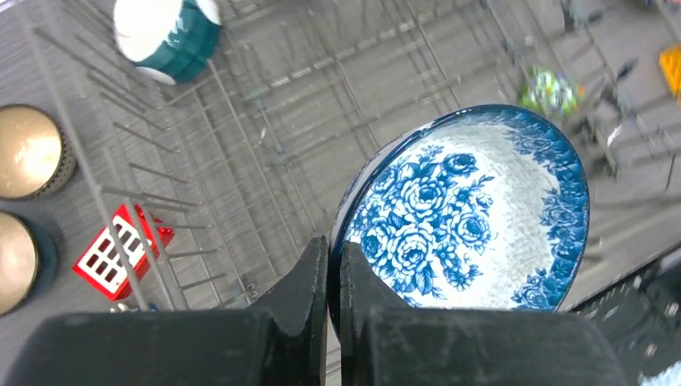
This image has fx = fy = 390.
If I drew a straight line from the point at x=93, y=41 to the point at x=214, y=130, how long would it be in cm? Leave out the unit.
20.8
Work out how far the point at x=214, y=130 is from the camera's viewpoint. In cm, please. Leave out the unit.
49.4
Under 30 centimeters from the camera, the point at x=642, y=73? (Y/N)
N
Say the depth of the point at x=618, y=357. In cm, please. Leave out the unit.
45.3
What depth does the camera see the point at x=610, y=17 at in cm? Leave out the unit.
51.1
